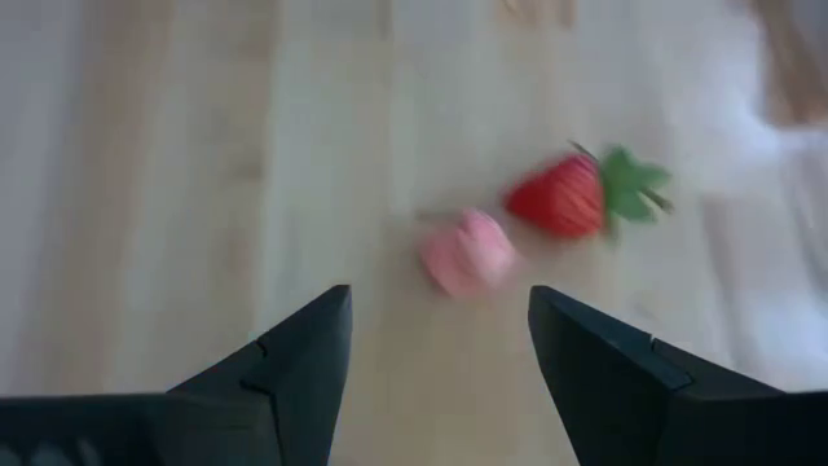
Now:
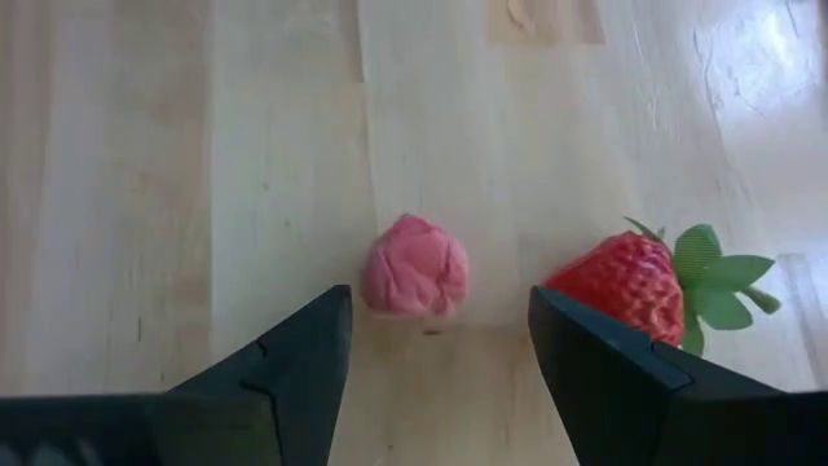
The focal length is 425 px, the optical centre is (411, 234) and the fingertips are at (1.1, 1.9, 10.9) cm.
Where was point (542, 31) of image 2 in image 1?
[530, 19]
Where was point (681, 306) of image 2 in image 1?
[602, 196]
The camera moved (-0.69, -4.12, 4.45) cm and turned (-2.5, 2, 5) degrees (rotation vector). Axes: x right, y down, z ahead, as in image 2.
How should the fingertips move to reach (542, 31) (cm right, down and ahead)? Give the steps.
Match in image 1: (530, 19)
Lens distortion: small
With the camera's turn undone = (530, 19) rotated by (2.5, -2, -5) degrees = (497, -12)
Parallax in x = 497 - 542 = -45 px
Pixels from centre = 497 - 411 = 86 px
Depth = (focal length × move right - pixels from centre × move ahead) / parallax = (425 × (-0.69) - 86 × 4.45) / (-45) = (-293.25 - 382.7) / (-45) = -675.95 / (-45) = 15.0 cm
Right of the camera = (x - centre x) × depth / focal length = (542 - 411) × 15.0 / 425 = 4.6 cm
Down from the camera = (y - centre y) × depth / focal length = (31 - 234) × 15.0 / 425 = -7.2 cm
From the fingertips = (right, down, depth) - fingertips = (4.6, -7.2, 15.0) - (1.1, 1.9, 10.9) = (3.5, -9.1, 4.1) cm
Between the fingers? no
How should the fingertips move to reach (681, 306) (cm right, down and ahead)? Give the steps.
Match in image 1: (602, 196)
Lens distortion: small
With the camera's turn undone = (602, 196) rotated by (2.5, -2, -5) degrees = (581, 162)
Parallax in y = 162 - 306 = -144 px
Pixels from centre = 162 - 234 = -72 px
Depth = (focal length × move down - pixels from centre × move ahead) / parallax = (425 × (-4.12) - (-72) × 4.45) / (-144) = (-1751 - (-320.4)) / (-144) = -1430.6 / (-144) = 9.9 cm
Right of the camera = (x - centre x) × depth / focal length = (681 - 411) × 9.9 / 425 = 6.3 cm
Down from the camera = (y - centre y) × depth / focal length = (306 - 234) × 9.9 / 425 = 1.7 cm
From the fingertips = (right, down, depth) - fingertips = (6.3, 1.7, 9.9) - (1.1, 1.9, 10.9) = (5.2, -0.2, -1.0) cm
Between the fingers? no
